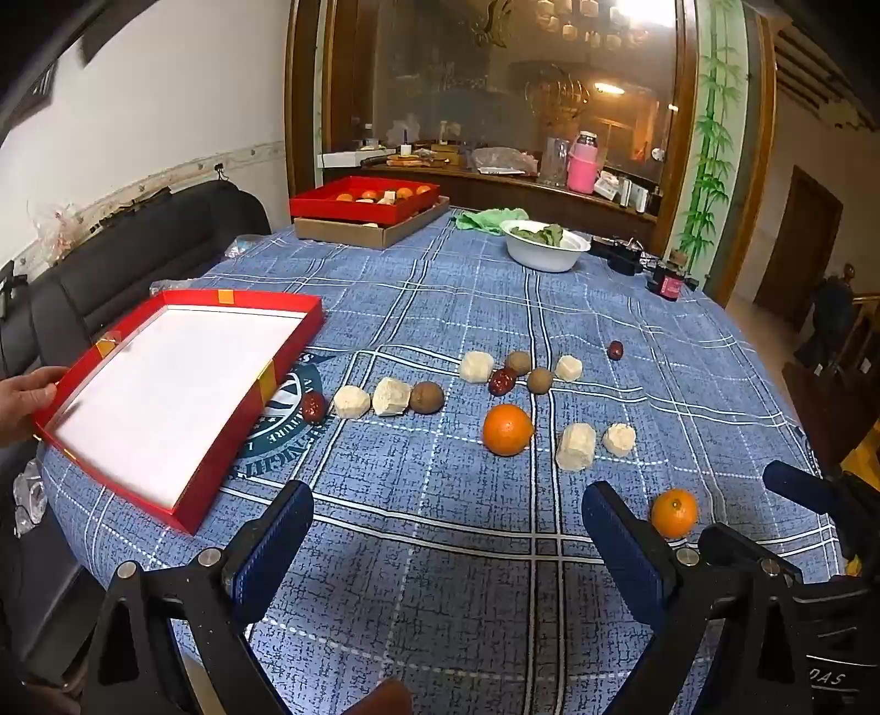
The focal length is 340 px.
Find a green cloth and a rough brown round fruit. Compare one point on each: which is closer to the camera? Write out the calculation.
Green cloth: at (487, 221), depth ≈ 63.2 cm
Rough brown round fruit: at (426, 398), depth ≈ 24.7 cm
Depths: 24.7 < 63.2
Closer: rough brown round fruit
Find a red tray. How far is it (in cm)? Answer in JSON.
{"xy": [319, 202], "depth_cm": 52.8}
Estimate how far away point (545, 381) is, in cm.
27.2
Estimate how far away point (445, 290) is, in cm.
41.6
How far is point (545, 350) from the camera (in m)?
0.33
